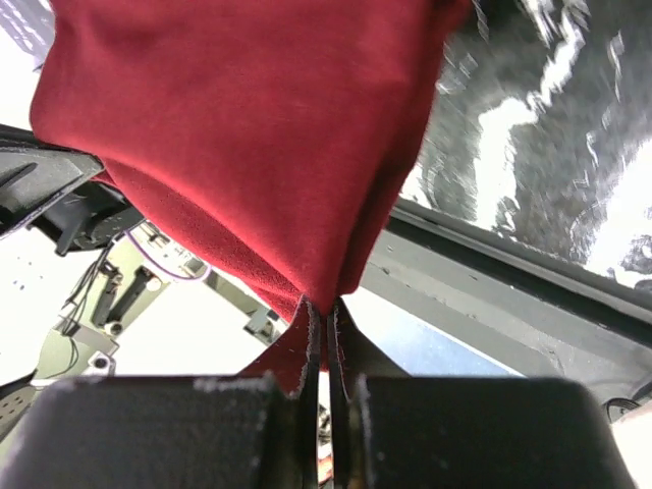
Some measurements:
please estimate depth for the spot at (443, 210)
A) 7.6 centimeters B) 39.4 centimeters C) 13.1 centimeters D) 22.7 centimeters
D
Of the spot at (131, 362) and the spot at (334, 377), which one is farther from the camera?
A) the spot at (131, 362) B) the spot at (334, 377)
A
Tell me how far into the scene the spot at (567, 231) sits, measured from the camera.
A) 18.0 centimeters B) 11.6 centimeters
A
The spot at (290, 168) vs the spot at (145, 315): is the first one nearer the camera?
A) Yes B) No
A
camera to the spot at (186, 46) distance pls
A) 15.9 centimeters B) 25.8 centimeters
A
